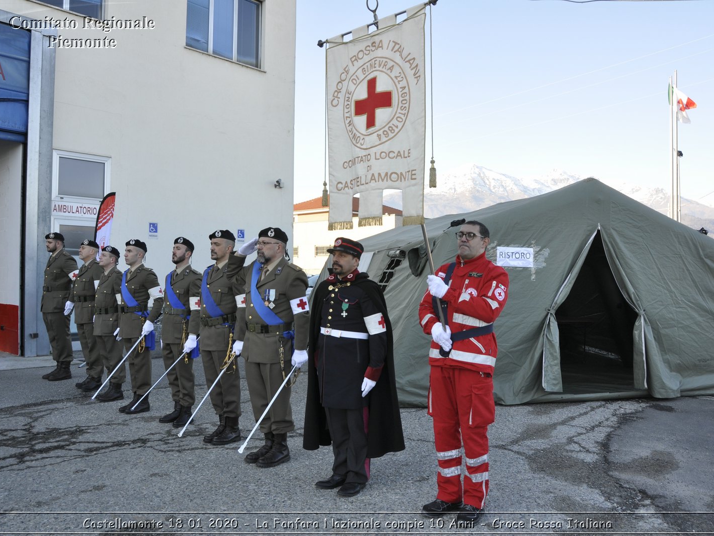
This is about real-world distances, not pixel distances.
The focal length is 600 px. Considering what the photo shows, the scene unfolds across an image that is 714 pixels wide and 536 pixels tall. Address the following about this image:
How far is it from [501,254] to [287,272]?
3.48 m

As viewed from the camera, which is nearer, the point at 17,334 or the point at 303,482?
the point at 303,482

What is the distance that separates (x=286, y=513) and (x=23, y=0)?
968 cm

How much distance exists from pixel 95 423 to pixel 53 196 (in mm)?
5482

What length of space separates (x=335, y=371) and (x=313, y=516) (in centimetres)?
95

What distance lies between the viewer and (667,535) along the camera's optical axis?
350 cm

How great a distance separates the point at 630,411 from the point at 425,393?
2265 millimetres

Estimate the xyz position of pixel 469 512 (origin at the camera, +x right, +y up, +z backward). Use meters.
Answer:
(0.68, -1.47, -3.60)

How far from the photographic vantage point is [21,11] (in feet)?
31.5

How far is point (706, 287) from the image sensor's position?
7.89 metres

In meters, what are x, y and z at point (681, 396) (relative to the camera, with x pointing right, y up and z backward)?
(3.99, -1.58, -7.38)

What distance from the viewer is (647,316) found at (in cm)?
735

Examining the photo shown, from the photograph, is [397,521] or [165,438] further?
[165,438]

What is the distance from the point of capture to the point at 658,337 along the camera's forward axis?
24.2 ft

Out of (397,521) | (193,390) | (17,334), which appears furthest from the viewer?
(17,334)

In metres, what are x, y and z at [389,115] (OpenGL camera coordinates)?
(0.25, 1.19, -4.66)

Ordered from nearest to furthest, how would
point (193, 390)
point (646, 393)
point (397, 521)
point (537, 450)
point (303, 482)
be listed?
point (397, 521)
point (303, 482)
point (537, 450)
point (193, 390)
point (646, 393)

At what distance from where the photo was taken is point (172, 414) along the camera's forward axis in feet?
19.7

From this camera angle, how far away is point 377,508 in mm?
3809

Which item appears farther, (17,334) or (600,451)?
(17,334)

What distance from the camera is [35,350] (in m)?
9.76

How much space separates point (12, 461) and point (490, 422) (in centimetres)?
373

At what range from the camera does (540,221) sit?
24.7ft
